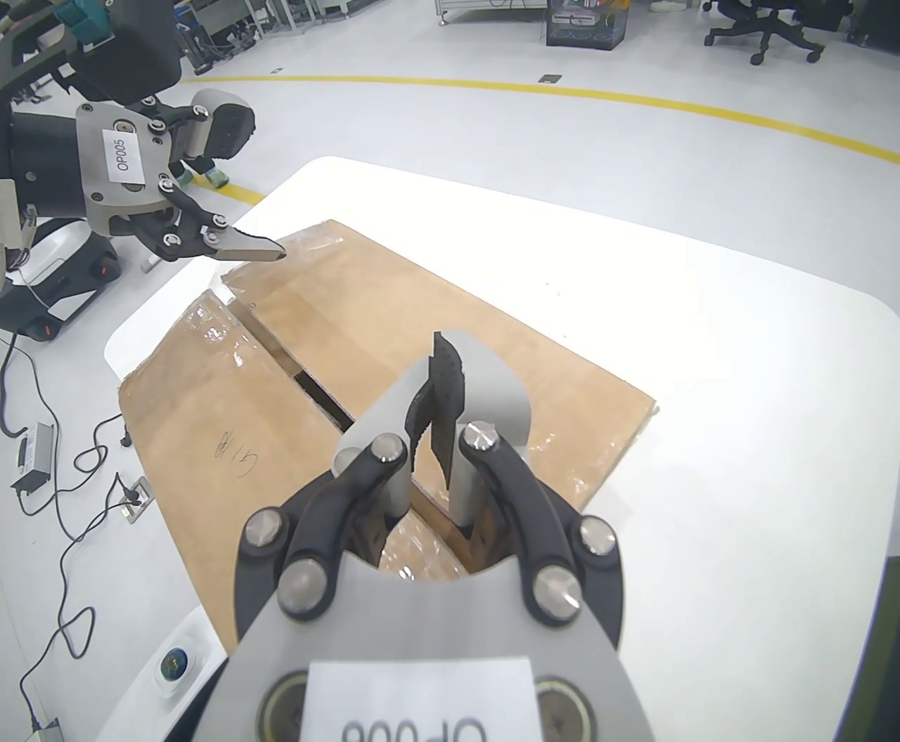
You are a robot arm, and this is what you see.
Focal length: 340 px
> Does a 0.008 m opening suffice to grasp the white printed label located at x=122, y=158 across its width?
nope
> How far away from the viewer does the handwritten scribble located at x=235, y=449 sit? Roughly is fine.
21 cm
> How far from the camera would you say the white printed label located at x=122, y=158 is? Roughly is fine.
19 cm
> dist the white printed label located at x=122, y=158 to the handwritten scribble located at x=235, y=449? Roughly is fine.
19 cm
